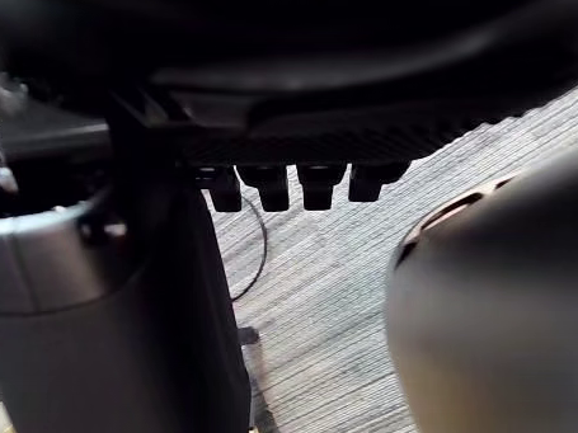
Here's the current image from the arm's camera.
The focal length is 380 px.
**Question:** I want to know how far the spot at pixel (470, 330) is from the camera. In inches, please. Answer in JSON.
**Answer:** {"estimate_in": 4.4}

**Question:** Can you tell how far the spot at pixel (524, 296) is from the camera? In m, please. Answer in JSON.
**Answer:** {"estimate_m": 0.101}

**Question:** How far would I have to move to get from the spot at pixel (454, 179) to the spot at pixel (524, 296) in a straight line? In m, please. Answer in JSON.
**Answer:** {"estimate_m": 0.518}

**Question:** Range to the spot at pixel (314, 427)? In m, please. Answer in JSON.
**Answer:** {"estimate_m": 0.572}

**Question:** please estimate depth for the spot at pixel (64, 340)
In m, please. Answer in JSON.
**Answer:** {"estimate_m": 0.042}

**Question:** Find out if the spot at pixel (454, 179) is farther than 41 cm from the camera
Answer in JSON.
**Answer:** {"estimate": true}

